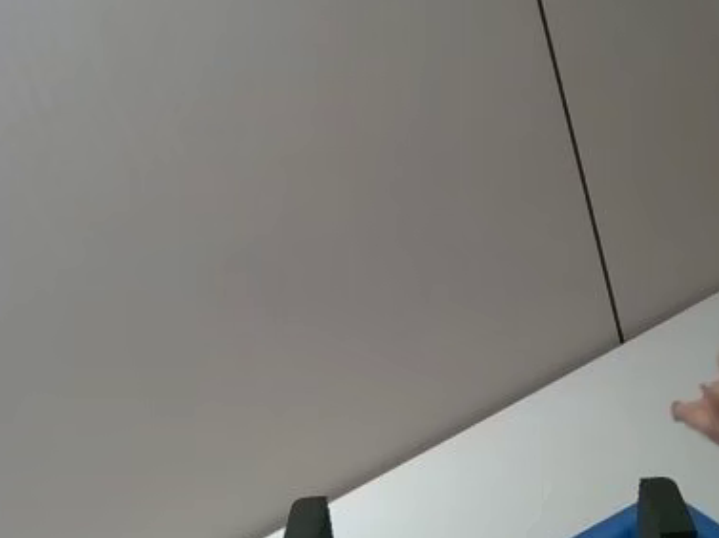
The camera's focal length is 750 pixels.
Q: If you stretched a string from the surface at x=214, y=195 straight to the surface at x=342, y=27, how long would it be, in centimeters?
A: It comes to 14.2 centimeters.
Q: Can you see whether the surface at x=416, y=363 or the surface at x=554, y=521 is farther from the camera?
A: The surface at x=416, y=363 is further away.
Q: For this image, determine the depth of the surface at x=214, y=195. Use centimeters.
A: Roughly 49.9 centimeters.
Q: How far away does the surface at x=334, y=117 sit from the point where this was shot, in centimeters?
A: It's 51.8 centimeters away.
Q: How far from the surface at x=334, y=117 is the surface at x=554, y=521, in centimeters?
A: Around 30.0 centimeters, point to point.
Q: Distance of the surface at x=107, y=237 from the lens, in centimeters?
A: 48.0 centimeters, roughly.
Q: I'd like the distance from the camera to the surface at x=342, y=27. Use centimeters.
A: It's 51.1 centimeters away.
